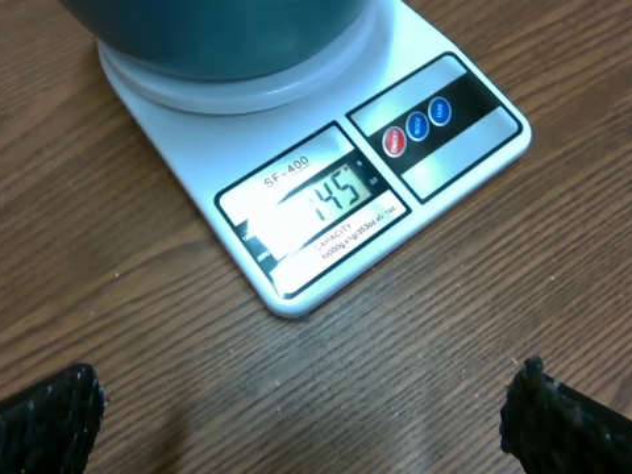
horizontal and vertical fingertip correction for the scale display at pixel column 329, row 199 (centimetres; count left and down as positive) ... [-0.8, -0.6]
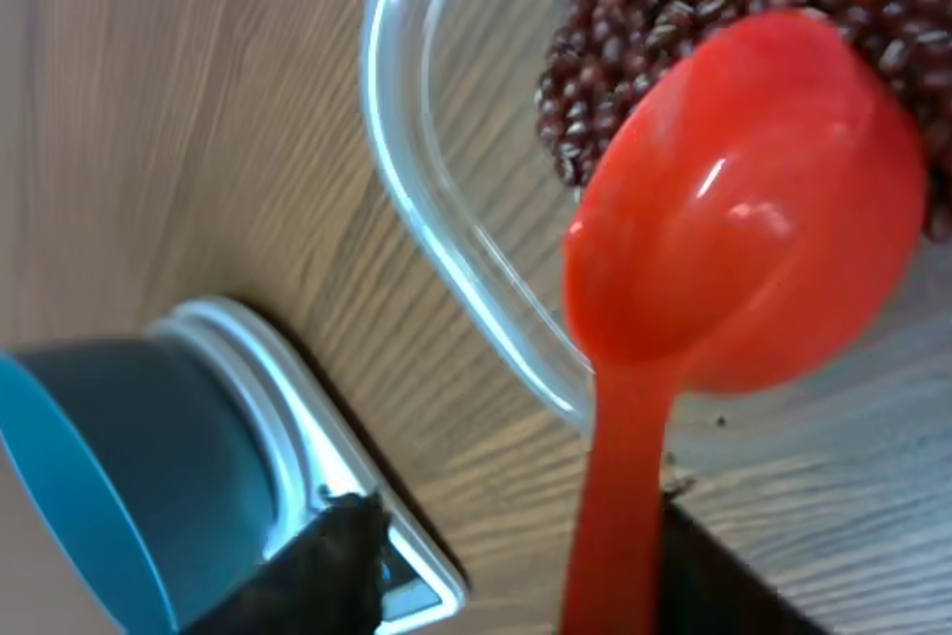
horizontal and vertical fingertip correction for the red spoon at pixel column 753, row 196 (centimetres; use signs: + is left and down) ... [-3.7, -5.1]
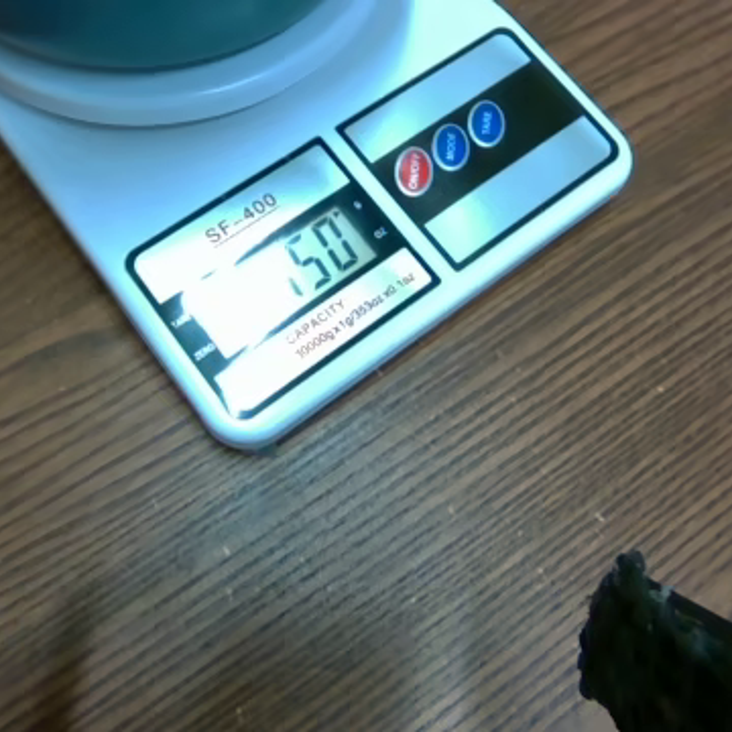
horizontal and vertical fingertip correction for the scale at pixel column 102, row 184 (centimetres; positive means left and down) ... [5.2, -3.7]
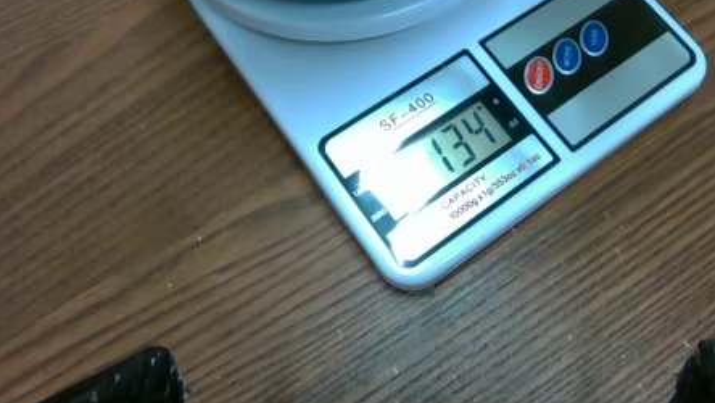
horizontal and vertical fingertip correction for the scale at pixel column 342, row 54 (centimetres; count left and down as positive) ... [3.6, -3.2]
